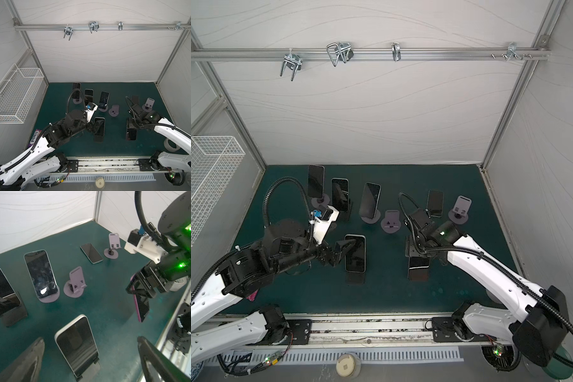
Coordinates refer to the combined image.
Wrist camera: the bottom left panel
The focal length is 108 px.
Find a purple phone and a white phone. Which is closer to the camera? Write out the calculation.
Purple phone: at (142, 306), depth ≈ 32.4 cm
White phone: at (77, 344), depth ≈ 22.6 cm
Depths: 22.6 < 32.4
Closer to the camera: white phone
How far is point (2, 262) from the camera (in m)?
0.492
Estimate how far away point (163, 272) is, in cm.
22.8
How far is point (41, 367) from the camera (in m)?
0.300
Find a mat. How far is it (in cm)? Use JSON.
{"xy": [104, 298], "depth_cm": 44.6}
